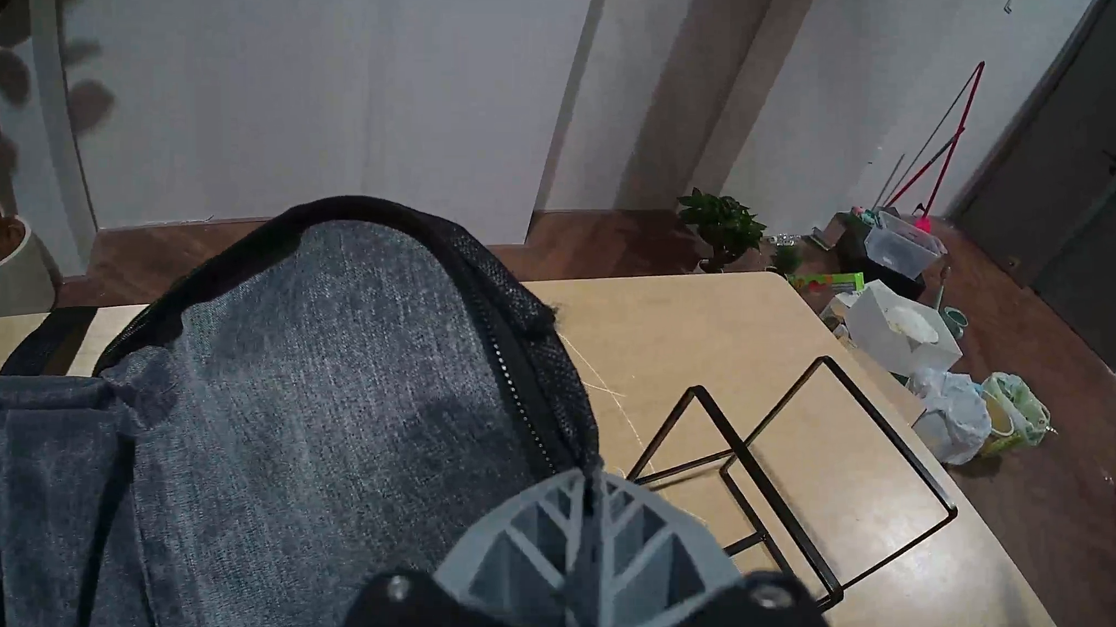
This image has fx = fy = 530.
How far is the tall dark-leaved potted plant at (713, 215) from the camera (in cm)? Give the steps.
Physical size ≈ 31.0 cm
Edge pixels: (695, 187), (740, 257)
Size in pixels = √((740 − 695)² + (257 − 187)²) = 83 px
Depth = focal length × physical size ÷ size in pixels = 530 × 31.0 ÷ 83 = 198.0 cm
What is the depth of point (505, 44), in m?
1.325
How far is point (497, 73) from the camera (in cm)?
137.4
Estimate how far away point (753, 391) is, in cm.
49.8
